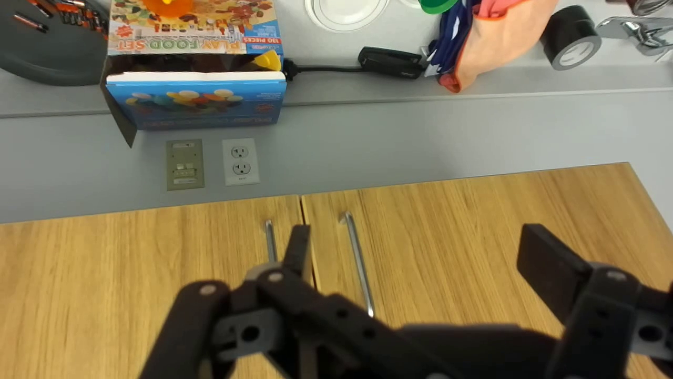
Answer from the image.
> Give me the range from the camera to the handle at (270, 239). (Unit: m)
~0.352 meters.
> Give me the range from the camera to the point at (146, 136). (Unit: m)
~0.802 meters.
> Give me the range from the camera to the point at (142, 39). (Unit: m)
~0.640 meters.
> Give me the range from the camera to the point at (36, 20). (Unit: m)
~0.687 meters.
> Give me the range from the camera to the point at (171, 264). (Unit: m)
~0.346 meters.
